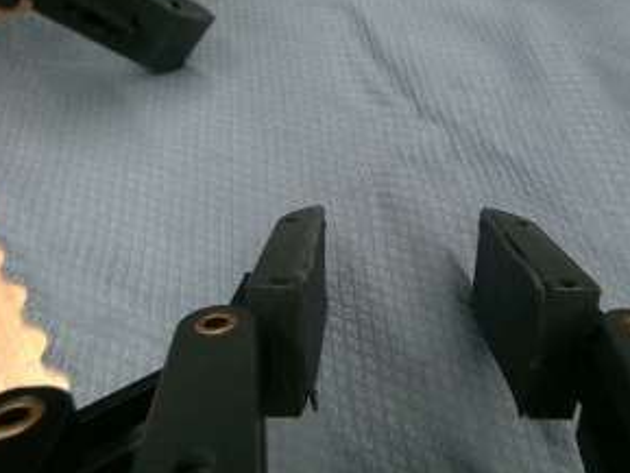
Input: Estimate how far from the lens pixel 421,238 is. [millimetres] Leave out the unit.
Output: 116
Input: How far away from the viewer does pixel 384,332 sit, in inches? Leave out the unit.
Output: 4.2
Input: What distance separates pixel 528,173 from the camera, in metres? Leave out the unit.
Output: 0.124
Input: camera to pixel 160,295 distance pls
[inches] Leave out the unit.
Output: 4.5
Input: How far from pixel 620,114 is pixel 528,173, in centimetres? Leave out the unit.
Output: 3.9
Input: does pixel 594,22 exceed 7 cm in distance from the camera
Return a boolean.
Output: true
